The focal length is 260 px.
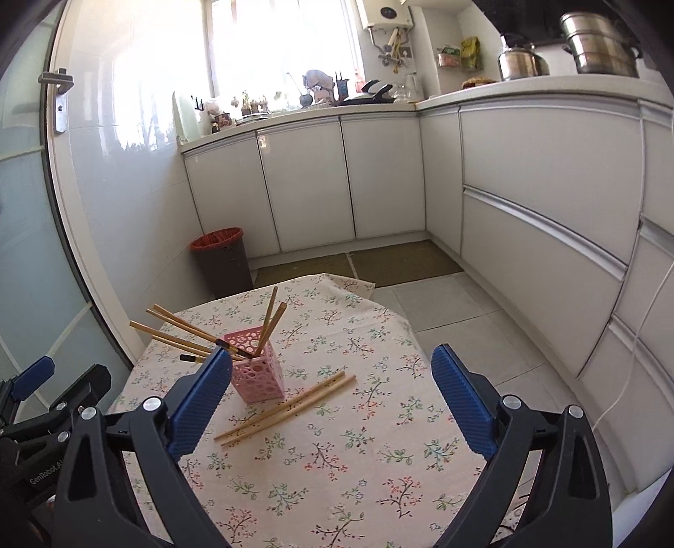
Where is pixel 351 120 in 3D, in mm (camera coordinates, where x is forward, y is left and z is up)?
(1074, -85, 752)

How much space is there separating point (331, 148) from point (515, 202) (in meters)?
0.855

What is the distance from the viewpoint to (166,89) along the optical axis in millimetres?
818

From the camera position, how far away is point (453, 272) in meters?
1.115

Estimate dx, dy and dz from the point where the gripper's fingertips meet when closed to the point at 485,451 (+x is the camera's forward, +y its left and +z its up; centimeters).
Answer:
(-7.3, -4.6, -1.7)

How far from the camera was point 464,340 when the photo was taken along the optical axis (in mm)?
754

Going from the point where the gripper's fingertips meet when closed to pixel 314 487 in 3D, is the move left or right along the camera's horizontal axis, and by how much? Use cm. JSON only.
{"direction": "left", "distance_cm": 2.4}

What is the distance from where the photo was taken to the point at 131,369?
1.550 ft

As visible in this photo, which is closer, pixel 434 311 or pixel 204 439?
pixel 204 439

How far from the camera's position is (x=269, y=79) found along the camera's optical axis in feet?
4.631

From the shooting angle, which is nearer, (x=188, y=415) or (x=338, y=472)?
(x=188, y=415)

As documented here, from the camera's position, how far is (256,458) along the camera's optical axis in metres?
0.286

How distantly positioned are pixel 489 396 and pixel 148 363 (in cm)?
64.7

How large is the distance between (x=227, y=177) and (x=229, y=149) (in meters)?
0.144

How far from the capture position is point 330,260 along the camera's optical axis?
1.387 meters

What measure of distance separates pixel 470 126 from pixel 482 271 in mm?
549

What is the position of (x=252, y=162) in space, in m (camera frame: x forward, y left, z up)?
(1.127, 0.390, 0.560)

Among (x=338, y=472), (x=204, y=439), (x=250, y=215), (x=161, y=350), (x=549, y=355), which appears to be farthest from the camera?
(x=250, y=215)

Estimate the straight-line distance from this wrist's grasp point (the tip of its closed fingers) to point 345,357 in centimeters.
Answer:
33.2

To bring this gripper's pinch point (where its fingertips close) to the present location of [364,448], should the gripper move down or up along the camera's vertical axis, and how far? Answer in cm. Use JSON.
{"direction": "down", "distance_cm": 18.6}

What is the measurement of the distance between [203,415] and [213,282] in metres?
1.164

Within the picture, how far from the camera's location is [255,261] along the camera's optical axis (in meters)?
1.398

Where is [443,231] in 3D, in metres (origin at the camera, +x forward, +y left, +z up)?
(1.170, -0.534, 0.231)

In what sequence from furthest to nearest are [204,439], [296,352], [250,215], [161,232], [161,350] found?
[250,215] > [161,232] > [161,350] > [296,352] > [204,439]

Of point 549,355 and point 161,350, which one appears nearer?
point 161,350

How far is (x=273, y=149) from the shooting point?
3.626 ft

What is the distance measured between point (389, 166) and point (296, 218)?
542 mm
